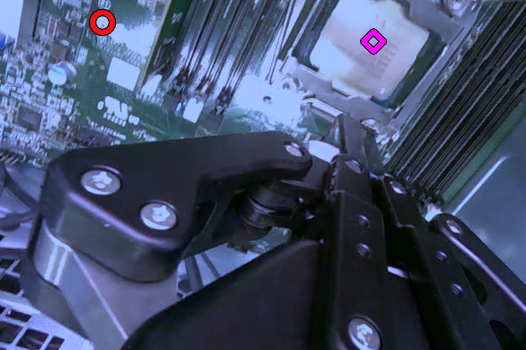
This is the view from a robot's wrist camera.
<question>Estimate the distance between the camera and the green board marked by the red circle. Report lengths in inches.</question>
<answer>7.1 in</answer>
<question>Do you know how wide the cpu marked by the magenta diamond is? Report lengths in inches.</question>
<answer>1.7 in</answer>
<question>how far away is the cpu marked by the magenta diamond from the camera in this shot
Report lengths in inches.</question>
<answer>7.0 in</answer>
